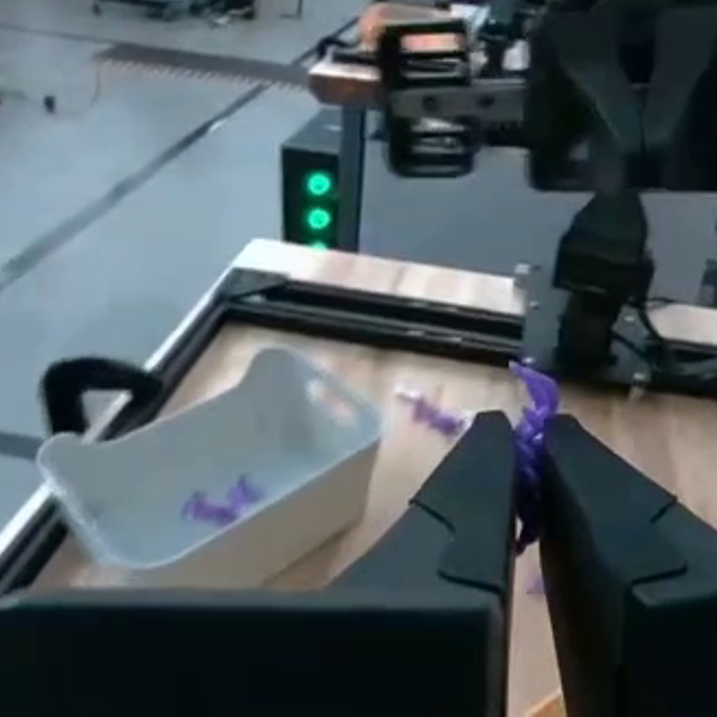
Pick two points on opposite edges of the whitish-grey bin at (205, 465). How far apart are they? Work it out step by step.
Physical size ≈ 20.1 cm
Edge pixels: (79, 540), (379, 417)
Size in the image = √((379 - 79)² + (540 - 417)²) = 324 px
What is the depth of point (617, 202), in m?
0.628
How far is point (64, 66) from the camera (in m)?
4.318
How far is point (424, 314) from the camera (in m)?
0.753
